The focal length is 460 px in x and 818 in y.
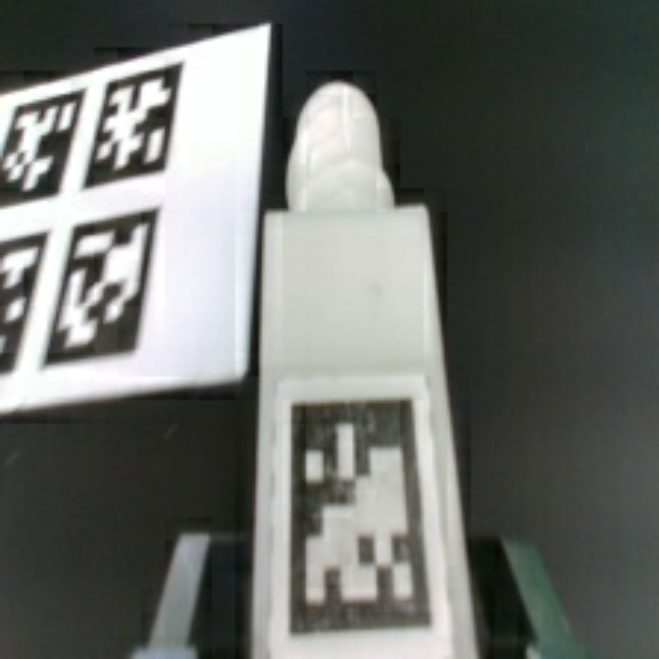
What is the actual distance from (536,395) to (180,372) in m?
0.143

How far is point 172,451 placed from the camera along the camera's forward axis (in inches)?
7.44

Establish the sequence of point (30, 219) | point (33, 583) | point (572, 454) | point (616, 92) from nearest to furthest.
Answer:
point (572, 454) → point (33, 583) → point (616, 92) → point (30, 219)

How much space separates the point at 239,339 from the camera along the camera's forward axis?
0.654 feet

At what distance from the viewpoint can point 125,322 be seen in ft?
0.704

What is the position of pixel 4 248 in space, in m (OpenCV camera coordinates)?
(-0.174, -0.022, 0.246)

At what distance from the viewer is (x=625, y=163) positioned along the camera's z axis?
0.193 meters

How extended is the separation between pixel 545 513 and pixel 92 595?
0.537ft

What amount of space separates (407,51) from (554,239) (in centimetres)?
9.4

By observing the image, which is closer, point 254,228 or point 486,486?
point 486,486

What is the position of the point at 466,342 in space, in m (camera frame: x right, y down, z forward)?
(0.051, 0.004, 0.180)

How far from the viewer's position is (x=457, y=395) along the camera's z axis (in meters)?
0.174

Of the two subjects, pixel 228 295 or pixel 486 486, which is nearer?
pixel 486 486

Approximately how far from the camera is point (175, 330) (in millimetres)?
207

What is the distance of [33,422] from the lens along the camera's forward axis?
0.207 m

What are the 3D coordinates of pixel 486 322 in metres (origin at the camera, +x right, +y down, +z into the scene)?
(0.060, 0.000, 0.181)

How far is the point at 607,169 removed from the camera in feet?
0.635

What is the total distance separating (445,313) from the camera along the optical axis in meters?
0.186

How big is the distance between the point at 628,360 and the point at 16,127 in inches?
12.81

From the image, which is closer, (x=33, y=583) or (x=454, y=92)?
(x=33, y=583)

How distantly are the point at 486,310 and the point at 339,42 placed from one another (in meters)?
0.121

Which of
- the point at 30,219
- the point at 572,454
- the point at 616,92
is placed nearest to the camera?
the point at 572,454

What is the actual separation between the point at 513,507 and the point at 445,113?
11.0cm
